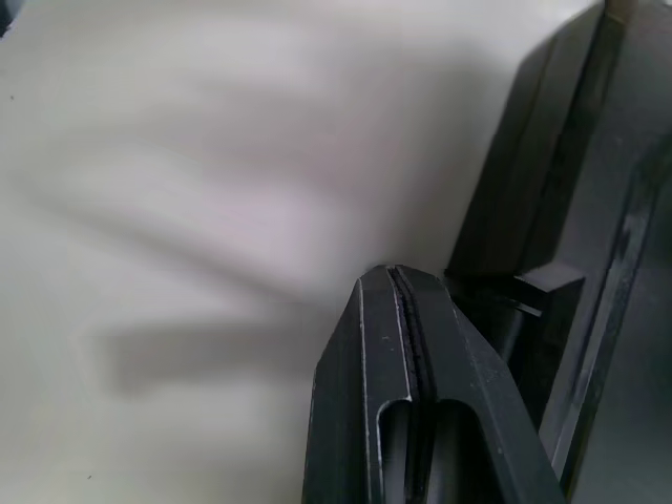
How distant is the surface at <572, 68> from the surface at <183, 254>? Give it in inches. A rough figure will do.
about 4 in
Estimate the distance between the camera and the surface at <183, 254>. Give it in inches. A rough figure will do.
about 4 in
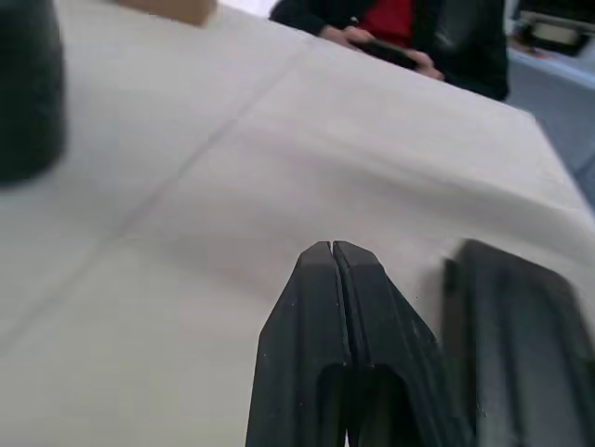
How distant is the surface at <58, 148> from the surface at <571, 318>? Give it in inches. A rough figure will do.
about 14 in
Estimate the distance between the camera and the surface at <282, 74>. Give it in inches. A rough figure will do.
about 18 in
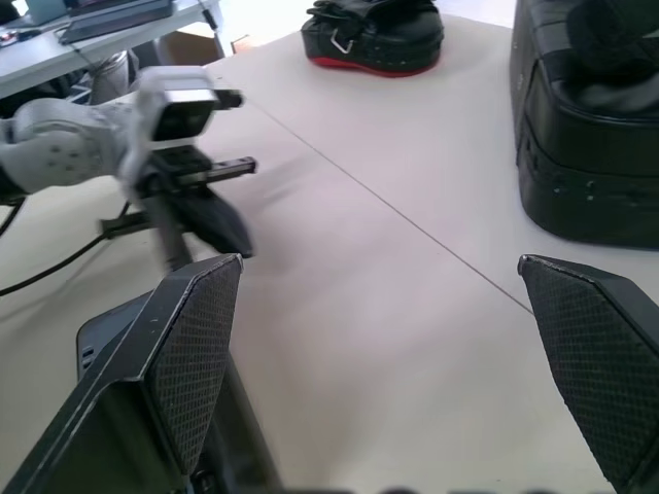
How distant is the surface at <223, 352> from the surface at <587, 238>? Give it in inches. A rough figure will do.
about 12 in
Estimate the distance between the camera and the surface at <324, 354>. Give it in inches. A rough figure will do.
about 11 in
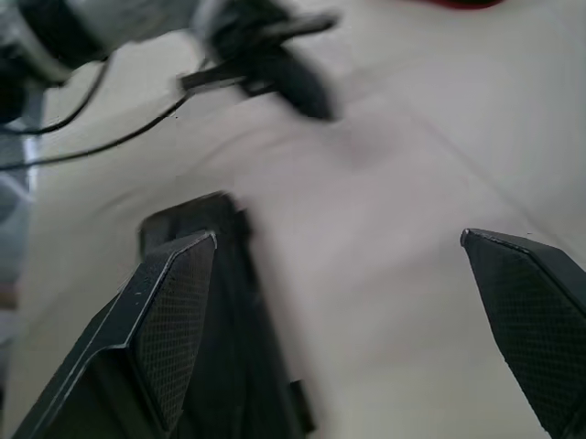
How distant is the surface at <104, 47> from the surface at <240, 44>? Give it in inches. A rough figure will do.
about 4 in
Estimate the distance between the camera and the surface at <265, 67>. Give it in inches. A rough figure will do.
about 10 in
